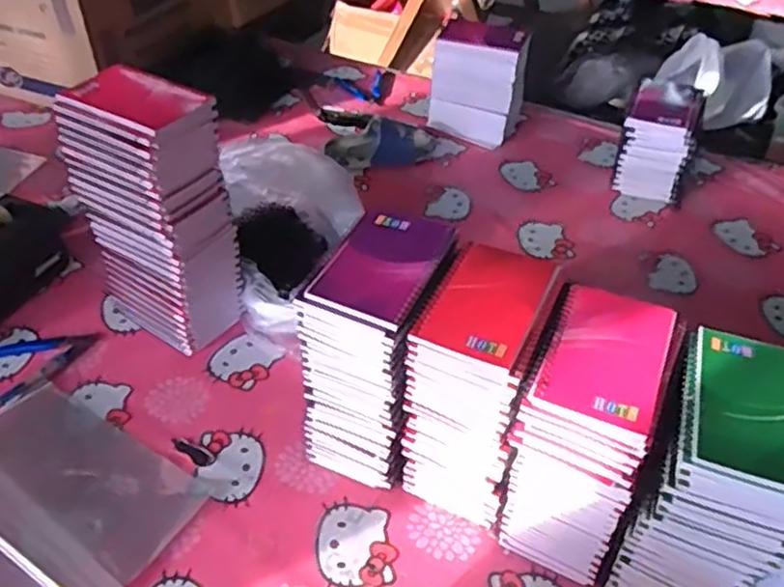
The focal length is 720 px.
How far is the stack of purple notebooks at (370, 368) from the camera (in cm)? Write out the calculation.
Endpoints: (393, 215), (328, 470)
Physical size ≈ 24.7 cm
Size in pixels = √((393 - 328)² + (470 - 215)²) = 263 px
Depth = focal length × physical size / size in pixels = 720 × 24.7 / 263 = 67.6 cm
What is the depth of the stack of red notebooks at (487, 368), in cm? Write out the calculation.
Endpoints: (500, 250), (431, 504)
Physical size ≈ 23.7 cm
Size in pixels = √((500 - 431)² + (504 - 250)²) = 263 px
Depth = focal length × physical size / size in pixels = 720 × 23.7 / 263 = 64.9 cm
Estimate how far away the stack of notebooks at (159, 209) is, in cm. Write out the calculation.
Endpoints: (128, 66), (176, 350)
Physical size ≈ 31.0 cm
Size in pixels = √((176 - 128)² + (350 - 66)²) = 288 px
Depth = focal length × physical size / size in pixels = 720 × 31.0 / 288 = 77.5 cm
